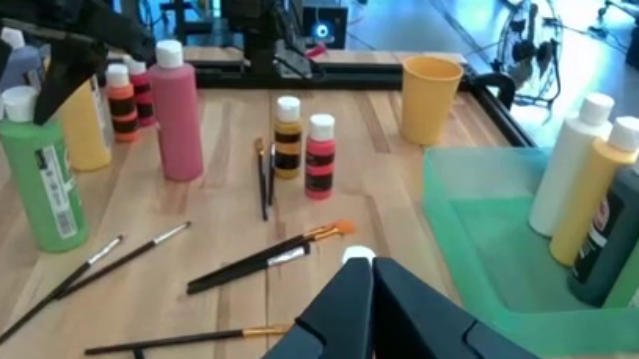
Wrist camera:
A guess about which side of the green paint bottle located at (32, 143) the yellow bottle located at (611, 152) is on turned out correct. Which side was guessed, left or right?
Right.
Suppose the camera were aimed squarely at the green paint bottle located at (32, 143). Which way, left or right, should it pan to center the yellow bottle located at (611, 152)?
Right.
